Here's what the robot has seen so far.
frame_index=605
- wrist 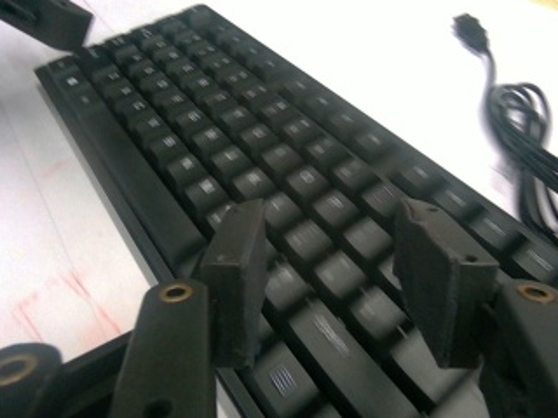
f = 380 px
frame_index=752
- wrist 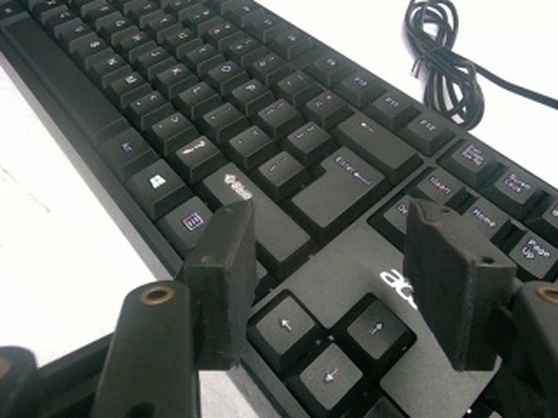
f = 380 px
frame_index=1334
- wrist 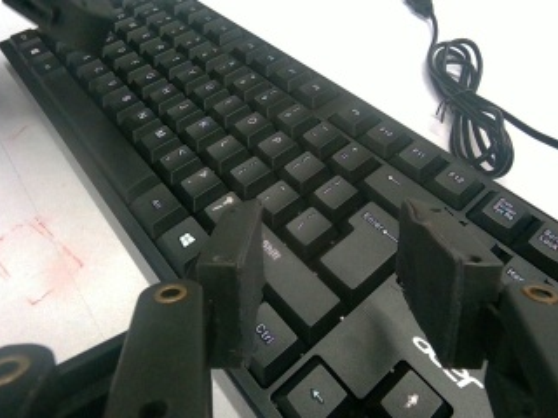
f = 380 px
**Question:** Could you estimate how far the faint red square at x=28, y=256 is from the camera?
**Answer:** In camera coordinates, the faint red square at x=28, y=256 has a depth of 168 mm.

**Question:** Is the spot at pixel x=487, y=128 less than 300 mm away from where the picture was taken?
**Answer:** yep

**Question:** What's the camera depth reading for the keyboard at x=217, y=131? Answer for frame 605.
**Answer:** Measured from the camera, the keyboard at x=217, y=131 is 191 mm away.

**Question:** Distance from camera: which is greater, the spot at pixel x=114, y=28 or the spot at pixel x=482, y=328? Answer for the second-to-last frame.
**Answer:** Of the spot at pixel x=114, y=28 and the spot at pixel x=482, y=328, the one with the larger depth is the spot at pixel x=114, y=28.

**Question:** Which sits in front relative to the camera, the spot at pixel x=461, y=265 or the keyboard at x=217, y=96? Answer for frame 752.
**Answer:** Depth-wise, of the spot at pixel x=461, y=265 and the keyboard at x=217, y=96, the nearer is the spot at pixel x=461, y=265.

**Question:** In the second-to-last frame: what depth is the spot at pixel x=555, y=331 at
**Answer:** The distance between the lens and the spot at pixel x=555, y=331 is 54 mm.

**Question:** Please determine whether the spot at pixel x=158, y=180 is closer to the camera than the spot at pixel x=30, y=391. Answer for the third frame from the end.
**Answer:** nope

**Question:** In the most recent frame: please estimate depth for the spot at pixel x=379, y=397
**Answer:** Measured from the camera, the spot at pixel x=379, y=397 is 108 mm away.

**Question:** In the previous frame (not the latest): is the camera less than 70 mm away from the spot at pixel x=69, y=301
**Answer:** nope

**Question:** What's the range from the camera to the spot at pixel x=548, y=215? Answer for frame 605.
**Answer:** The depth of the spot at pixel x=548, y=215 is 166 mm.

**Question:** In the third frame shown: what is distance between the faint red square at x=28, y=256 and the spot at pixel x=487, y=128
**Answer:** As the crow flies, the faint red square at x=28, y=256 to the spot at pixel x=487, y=128 is 217 mm.

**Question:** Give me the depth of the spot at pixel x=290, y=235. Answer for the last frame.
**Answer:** The picture puts the spot at pixel x=290, y=235 at a depth of 144 mm.

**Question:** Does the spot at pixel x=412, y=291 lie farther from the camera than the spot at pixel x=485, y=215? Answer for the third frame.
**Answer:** nope

